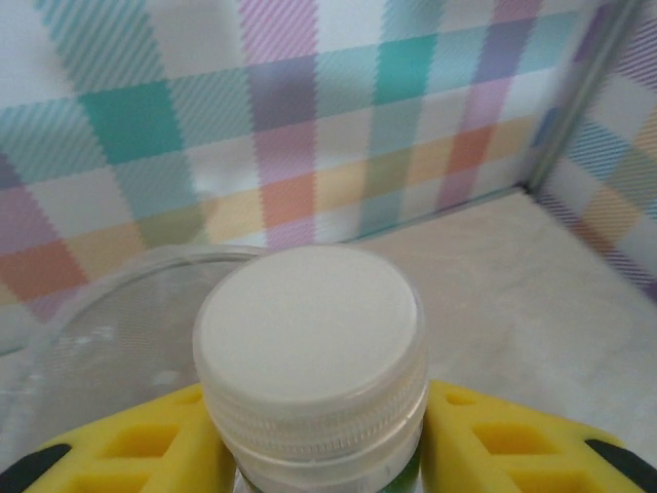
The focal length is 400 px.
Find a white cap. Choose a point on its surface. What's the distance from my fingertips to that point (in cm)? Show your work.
Where the fingertips would meet: pixel (326, 400), depth ≈ 9.3 cm
White cap: pixel (311, 356), depth ≈ 6.1 cm
Forward = object depth - fingertip depth = 6.1 - 9.3 = -3.2 cm
Right of the fingertips ≈ -0.2 cm
Down from the fingertips ≈ -1.9 cm
Straight-line distance = √(forward² + right² + down²) = √((-3.2)² + (-0.2)² + (-1.9)²) = 3.7 cm
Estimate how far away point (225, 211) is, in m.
0.59
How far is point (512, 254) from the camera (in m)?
0.73
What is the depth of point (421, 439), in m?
0.08
